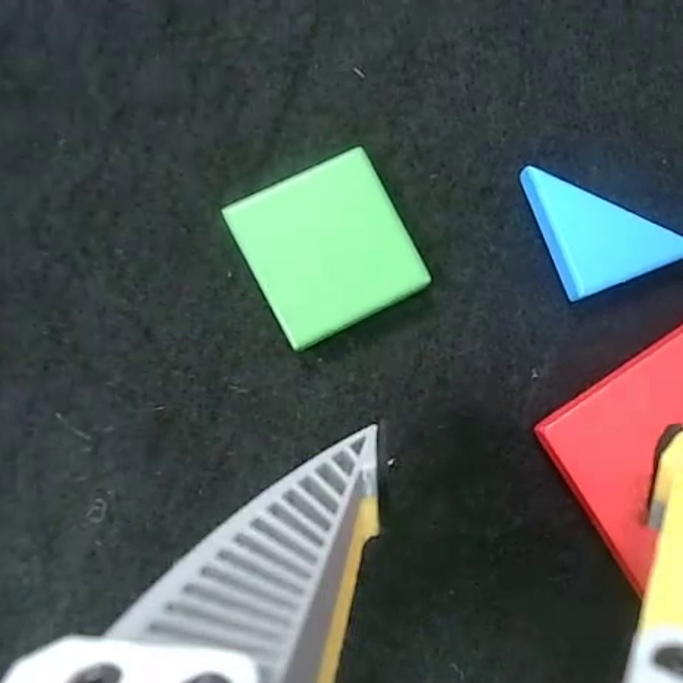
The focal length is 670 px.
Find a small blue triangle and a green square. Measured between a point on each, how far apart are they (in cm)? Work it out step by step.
Small blue triangle: at (602, 246), depth ≈ 16.0 cm
Green square: at (324, 242), depth ≈ 15.0 cm
Difference across the image ≈ 6.5 cm
Depth difference = 16.0 − 15.0 = 1.0 cm
Distance = √(difference across the image² + depth difference²) = √(6.5² + 1.0²) = 6.6 cm
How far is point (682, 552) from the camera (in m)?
0.10
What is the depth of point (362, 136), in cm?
16.3
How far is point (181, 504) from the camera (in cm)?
15.0
